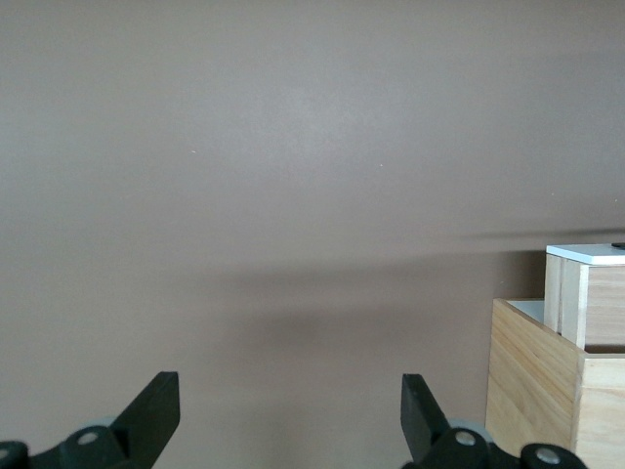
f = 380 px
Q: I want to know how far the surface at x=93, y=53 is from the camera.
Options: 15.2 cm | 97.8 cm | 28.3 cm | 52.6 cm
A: 52.6 cm
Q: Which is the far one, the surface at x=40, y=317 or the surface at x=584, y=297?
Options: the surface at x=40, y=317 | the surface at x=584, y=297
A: the surface at x=40, y=317
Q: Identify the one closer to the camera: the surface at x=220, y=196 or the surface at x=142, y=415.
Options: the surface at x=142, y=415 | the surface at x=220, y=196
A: the surface at x=142, y=415
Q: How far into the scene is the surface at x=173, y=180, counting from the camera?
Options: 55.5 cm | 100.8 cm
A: 55.5 cm
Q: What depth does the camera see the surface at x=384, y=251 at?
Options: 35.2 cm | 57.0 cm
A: 57.0 cm
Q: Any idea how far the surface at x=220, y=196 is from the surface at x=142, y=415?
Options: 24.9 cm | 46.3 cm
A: 46.3 cm
